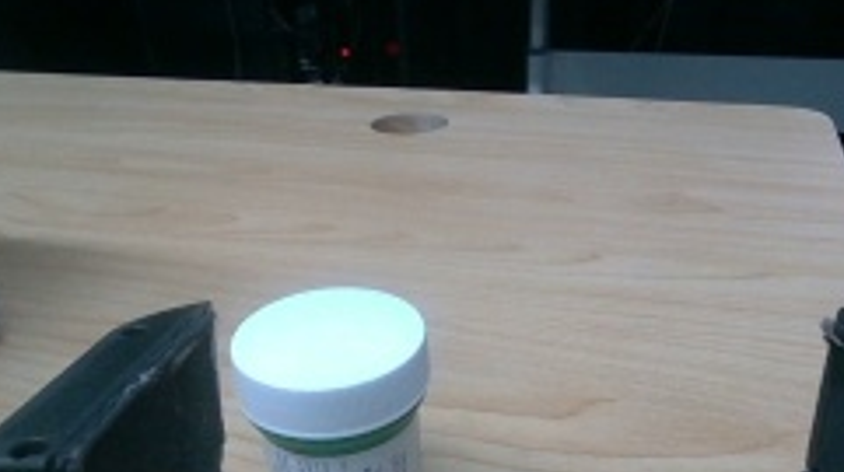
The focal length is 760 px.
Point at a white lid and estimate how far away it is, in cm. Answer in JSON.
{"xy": [330, 344], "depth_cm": 15.6}
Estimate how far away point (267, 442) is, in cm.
15.8
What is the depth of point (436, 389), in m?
0.233
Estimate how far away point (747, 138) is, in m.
0.443
